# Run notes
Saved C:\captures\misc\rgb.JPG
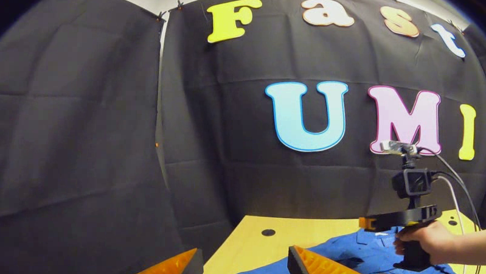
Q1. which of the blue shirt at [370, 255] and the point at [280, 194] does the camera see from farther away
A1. The point at [280, 194]

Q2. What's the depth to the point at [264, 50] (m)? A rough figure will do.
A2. 0.77 metres

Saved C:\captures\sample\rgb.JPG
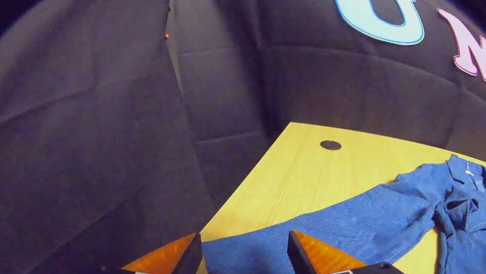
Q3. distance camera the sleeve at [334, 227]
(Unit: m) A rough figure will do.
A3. 0.21 metres

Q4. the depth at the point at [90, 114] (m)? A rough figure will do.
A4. 0.36 metres

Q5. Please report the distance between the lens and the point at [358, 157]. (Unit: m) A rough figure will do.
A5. 0.39 metres

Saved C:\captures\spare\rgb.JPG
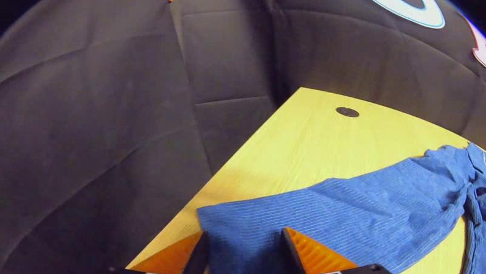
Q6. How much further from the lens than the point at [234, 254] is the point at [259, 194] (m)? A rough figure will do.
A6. 0.08 metres

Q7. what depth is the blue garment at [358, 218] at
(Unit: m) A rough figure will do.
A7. 0.15 metres

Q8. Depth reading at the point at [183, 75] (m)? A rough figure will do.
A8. 0.54 metres

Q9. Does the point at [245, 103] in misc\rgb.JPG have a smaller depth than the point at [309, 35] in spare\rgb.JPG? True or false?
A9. False

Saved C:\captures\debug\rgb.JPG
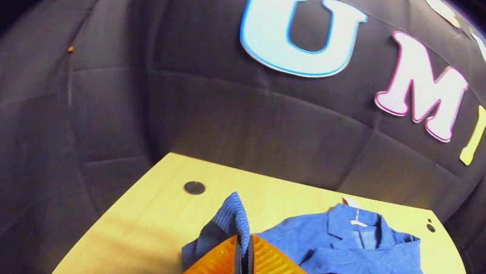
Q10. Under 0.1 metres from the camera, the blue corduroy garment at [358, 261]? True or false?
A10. False

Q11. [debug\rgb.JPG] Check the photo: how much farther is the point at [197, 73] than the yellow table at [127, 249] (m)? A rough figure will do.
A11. 0.25 metres

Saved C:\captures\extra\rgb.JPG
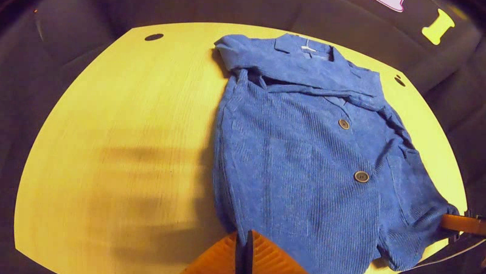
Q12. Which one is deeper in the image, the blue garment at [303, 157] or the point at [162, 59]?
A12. The point at [162, 59]

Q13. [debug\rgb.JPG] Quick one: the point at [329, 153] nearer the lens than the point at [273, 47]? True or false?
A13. False

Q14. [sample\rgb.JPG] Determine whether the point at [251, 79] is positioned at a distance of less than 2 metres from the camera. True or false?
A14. True

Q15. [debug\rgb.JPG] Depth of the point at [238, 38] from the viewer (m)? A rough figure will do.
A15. 0.44 metres

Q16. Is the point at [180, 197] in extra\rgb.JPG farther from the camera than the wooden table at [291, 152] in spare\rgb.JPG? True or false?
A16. False

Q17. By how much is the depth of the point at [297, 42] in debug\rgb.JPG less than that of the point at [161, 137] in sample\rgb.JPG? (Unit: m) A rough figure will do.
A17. 0.13 metres

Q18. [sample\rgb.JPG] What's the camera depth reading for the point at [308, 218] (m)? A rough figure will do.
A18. 0.23 metres

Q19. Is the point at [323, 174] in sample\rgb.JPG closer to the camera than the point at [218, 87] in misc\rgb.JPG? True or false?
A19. True

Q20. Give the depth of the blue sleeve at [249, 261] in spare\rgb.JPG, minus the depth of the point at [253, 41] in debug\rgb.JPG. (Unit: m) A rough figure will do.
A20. -0.31 metres

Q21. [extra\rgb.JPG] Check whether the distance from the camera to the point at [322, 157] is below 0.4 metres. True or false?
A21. True

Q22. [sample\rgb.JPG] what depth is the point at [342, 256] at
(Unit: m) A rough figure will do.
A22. 0.08 metres

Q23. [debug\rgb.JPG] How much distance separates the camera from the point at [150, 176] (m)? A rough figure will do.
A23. 0.46 metres

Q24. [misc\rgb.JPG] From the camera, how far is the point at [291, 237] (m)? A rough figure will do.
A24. 0.59 metres

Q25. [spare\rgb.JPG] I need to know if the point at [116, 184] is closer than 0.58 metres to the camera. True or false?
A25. True

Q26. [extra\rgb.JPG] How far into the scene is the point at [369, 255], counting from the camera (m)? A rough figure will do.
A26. 0.16 metres

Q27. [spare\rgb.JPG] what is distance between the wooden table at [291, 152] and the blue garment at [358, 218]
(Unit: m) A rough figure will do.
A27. 0.15 metres

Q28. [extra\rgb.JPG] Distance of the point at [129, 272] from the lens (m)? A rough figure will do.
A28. 0.15 metres

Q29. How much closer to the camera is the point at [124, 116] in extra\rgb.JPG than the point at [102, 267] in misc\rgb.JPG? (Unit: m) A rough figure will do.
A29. 0.11 metres

